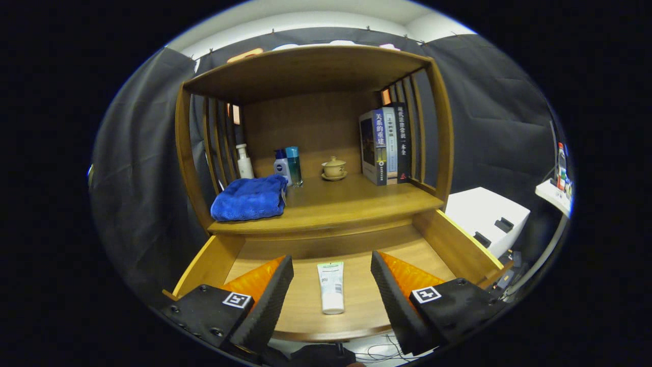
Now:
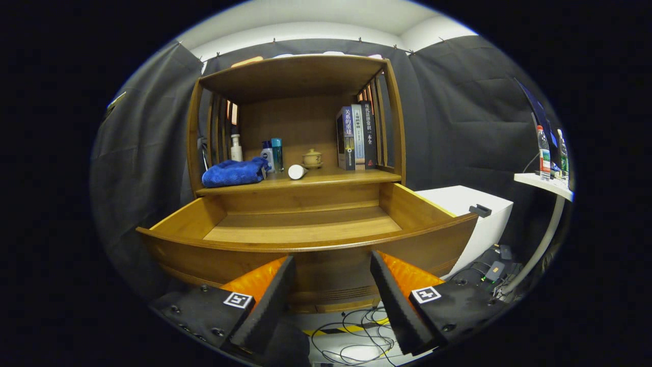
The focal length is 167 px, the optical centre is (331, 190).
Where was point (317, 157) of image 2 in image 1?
[340, 167]
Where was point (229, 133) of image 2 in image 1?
[234, 143]
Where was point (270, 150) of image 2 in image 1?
[284, 160]
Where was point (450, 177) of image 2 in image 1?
[468, 174]
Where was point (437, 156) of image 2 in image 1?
[455, 152]
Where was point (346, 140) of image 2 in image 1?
[377, 151]
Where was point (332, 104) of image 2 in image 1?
[352, 102]
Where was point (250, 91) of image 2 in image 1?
[253, 90]
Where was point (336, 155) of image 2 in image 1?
[360, 162]
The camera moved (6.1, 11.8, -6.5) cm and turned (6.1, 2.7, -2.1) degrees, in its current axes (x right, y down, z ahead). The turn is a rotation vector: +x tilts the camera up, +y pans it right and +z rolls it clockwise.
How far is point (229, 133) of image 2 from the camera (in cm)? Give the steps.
Match in image 1: (234, 143)
Lens distortion: too large to triangulate
Estimated depth ≈ 56.0 cm
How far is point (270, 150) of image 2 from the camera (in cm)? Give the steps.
Match in image 1: (284, 160)
Lens distortion: too large to triangulate
Estimated depth ≈ 60.6 cm
